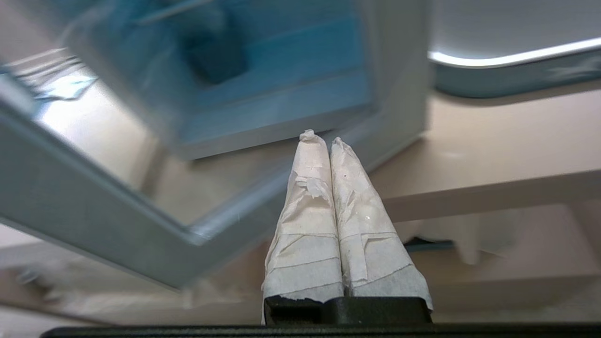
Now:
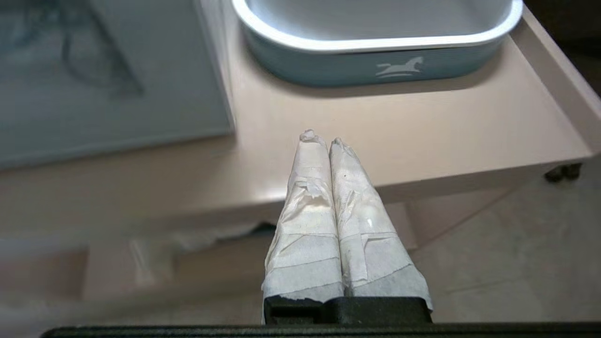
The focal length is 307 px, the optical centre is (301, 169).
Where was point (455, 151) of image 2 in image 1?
out of view
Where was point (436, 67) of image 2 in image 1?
out of view
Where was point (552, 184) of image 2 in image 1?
out of view
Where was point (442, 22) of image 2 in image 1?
out of view
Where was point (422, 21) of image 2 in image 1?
out of view
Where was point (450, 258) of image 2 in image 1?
out of view
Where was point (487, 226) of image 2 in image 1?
out of view
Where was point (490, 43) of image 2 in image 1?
out of view
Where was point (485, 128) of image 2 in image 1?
out of view
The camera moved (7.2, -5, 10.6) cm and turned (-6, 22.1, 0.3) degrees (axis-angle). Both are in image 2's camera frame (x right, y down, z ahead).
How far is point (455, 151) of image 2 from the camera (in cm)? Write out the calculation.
Match in image 1: out of view, so can't triangulate
Depth by eye ≈ 33.3 cm
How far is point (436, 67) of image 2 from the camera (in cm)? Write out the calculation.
Match in image 1: out of view, so can't triangulate
Depth by eye ≈ 36.1 cm
